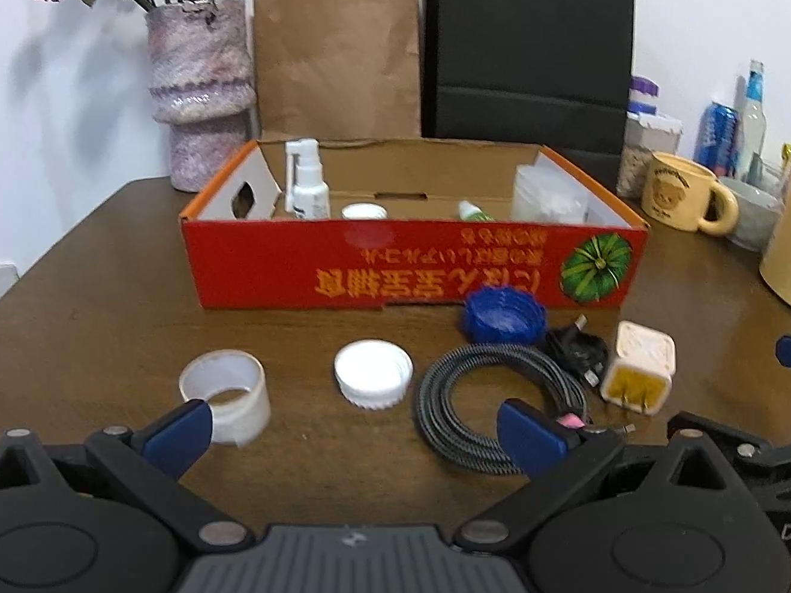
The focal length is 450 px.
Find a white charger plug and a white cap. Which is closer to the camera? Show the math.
White charger plug: at (640, 375), depth ≈ 21.0 cm
White cap: at (373, 373), depth ≈ 23.8 cm
Depths: 21.0 < 23.8
Closer: white charger plug
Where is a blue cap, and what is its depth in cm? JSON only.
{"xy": [504, 315], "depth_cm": 28.1}
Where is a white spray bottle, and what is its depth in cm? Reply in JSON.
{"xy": [306, 186], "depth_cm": 34.8}
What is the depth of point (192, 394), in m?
0.22
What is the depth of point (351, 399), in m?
0.24
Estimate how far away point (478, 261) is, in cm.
29.0
